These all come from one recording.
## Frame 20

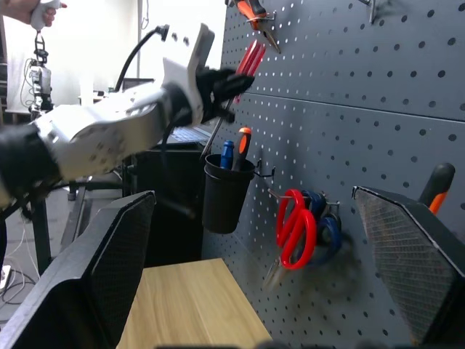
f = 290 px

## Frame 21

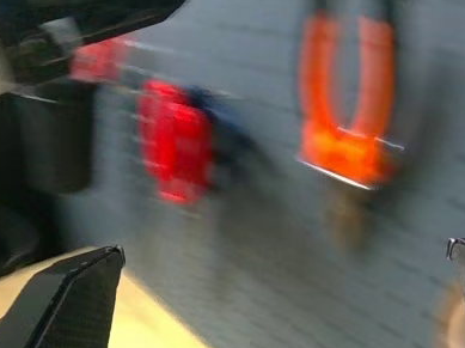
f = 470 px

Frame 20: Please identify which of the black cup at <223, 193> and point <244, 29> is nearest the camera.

The black cup at <223, 193>.

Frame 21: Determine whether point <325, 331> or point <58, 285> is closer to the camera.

Point <58, 285>.

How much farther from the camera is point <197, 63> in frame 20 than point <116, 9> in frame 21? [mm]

60 mm.

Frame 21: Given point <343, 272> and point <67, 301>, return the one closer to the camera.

Point <67, 301>.

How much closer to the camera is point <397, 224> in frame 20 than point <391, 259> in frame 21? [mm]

235 mm.

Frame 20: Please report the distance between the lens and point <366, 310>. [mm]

Approx. 288 mm.

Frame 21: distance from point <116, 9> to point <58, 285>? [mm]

Approx. 207 mm.

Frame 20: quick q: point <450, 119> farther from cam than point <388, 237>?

Yes.

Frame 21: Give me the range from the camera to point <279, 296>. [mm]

Approx. 442 mm.

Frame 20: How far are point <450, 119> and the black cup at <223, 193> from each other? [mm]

Approx. 327 mm.

